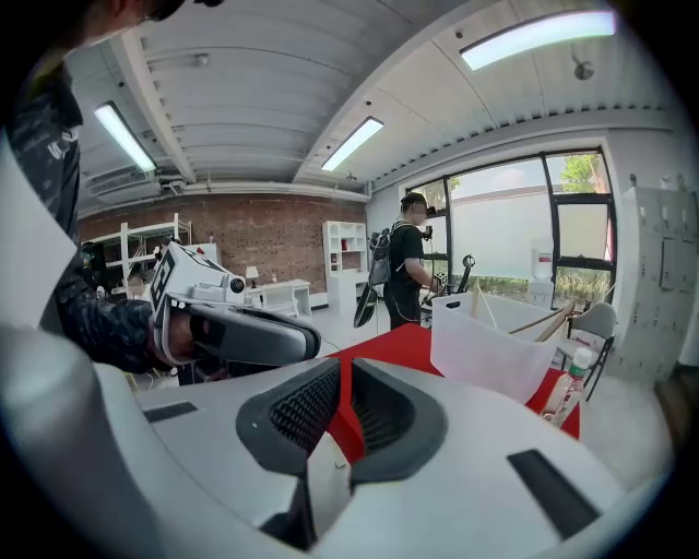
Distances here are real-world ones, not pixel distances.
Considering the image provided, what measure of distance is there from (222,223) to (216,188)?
0.668 m

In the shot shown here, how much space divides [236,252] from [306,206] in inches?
69.74

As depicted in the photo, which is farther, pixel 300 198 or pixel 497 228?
pixel 300 198

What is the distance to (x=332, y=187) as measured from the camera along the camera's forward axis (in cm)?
376.6

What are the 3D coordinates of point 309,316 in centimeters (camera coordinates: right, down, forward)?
(-73.3, 75.1, 308.8)

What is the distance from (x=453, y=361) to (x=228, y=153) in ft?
11.153

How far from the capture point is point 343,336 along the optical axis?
2.442m

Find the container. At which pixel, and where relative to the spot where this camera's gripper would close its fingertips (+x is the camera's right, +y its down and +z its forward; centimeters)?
[486, 348], offset (32.6, 11.2, 18.9)

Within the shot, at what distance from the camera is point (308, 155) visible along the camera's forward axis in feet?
7.005

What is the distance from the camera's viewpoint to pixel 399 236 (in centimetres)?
114.6

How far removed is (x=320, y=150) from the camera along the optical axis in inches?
90.50

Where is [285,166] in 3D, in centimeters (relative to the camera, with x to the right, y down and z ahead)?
(-116.8, -208.4, 266.0)

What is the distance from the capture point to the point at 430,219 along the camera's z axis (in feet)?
10.170

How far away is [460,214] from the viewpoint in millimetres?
2543

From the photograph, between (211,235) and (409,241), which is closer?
(409,241)

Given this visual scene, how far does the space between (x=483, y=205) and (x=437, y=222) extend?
3.073 feet

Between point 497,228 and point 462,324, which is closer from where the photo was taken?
point 462,324

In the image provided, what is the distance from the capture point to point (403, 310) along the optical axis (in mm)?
1251
